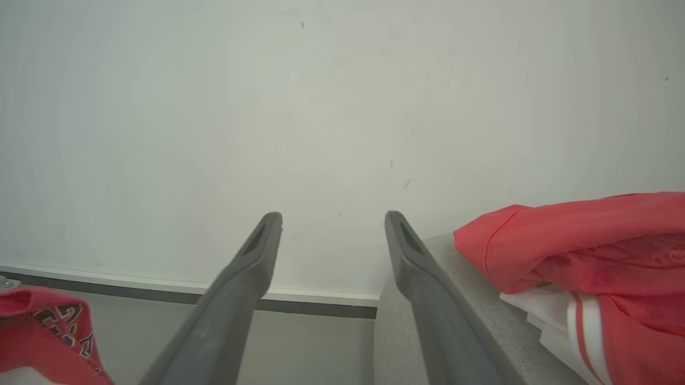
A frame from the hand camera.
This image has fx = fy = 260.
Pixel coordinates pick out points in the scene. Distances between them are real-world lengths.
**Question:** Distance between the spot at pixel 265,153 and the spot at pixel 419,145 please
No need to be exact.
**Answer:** The distance is about 270mm.

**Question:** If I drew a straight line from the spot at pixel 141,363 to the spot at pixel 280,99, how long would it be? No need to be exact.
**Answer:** Around 584mm, point to point.

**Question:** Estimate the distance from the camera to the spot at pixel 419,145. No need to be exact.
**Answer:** About 440mm from the camera.

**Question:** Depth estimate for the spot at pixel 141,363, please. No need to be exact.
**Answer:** 508mm.

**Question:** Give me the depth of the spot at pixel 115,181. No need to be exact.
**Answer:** Depth: 515mm.

